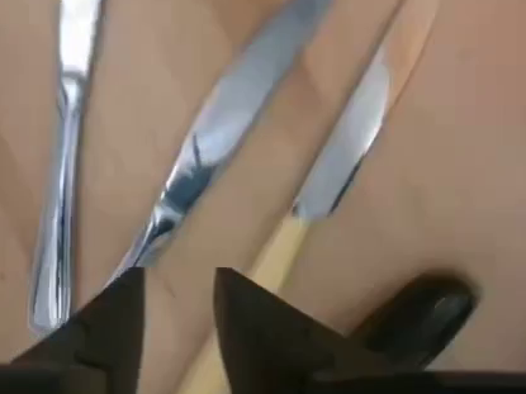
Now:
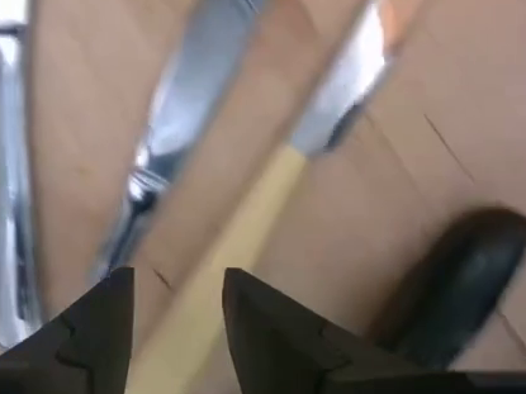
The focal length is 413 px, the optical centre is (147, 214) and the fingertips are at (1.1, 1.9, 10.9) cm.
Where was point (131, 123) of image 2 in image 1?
[161, 160]
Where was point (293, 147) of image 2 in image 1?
[297, 218]
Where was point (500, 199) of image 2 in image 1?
[456, 265]
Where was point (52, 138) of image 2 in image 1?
[95, 163]
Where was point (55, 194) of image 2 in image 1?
[91, 207]
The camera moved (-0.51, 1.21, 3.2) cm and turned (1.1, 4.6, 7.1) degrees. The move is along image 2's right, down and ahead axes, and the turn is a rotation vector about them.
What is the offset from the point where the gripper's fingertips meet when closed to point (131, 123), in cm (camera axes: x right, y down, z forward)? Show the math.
Match in image 1: (161, 160)
Lens distortion: small
Without the rotation = (161, 160) rotated by (-1.1, -4.6, -7.1) degrees = (122, 169)
Shift in y = 169 - 123 = 46 px
Pixels from centre = 169 - 214 = -45 px
Depth = (focal length * move down - pixels from centre * move ahead) / shift = (413 * 1.21 - (-45) * 3.2) / 46 = (499.73 - (-144)) / 46 = 643.73 / 46 = 14.0 cm
Right of the camera = (x - centre x) * depth / focal length = (131 - 147) * 14.0 / 413 = -0.5 cm
Down from the camera = (y - centre y) * depth / focal length = (123 - 214) * 14.0 / 413 = -3.1 cm
From the fingertips = (right, down, depth) - fingertips = (-0.5, -3.1, 14.0) - (1.1, 1.9, 10.9) = (-1.6, -5.0, 3.1) cm
Between the fingers? no
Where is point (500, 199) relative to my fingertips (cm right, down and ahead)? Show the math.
Match in image 1: (456, 265)
Lens distortion: small
Without the rotation = (456, 265) rotated by (-1.1, -4.6, -7.1) degrees = (412, 235)
Shift in x = 412 - 500 = -88 px
Pixels from centre = 412 - 147 = 265 px
Depth = (focal length * move right - pixels from centre * move ahead) / shift = (413 * (-0.51) - 265 * 3.2) / (-88) = (-210.63 - 848) / (-88) = -1058.63 / (-88) = 12.0 cm
Right of the camera = (x - centre x) * depth / focal length = (500 - 147) * 12.0 / 413 = 10.3 cm
Down from the camera = (y - centre y) * depth / focal length = (199 - 214) * 12.0 / 413 = -0.4 cm
From the fingertips = (right, down, depth) - fingertips = (10.3, -0.4, 12.0) - (1.1, 1.9, 10.9) = (9.2, -2.3, 1.1) cm
Between the fingers? no
